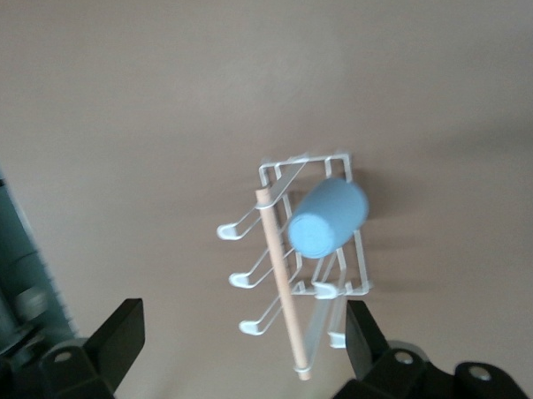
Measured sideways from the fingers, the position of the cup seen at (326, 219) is 73 mm to the right.
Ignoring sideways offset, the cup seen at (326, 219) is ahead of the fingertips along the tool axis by 194 mm.
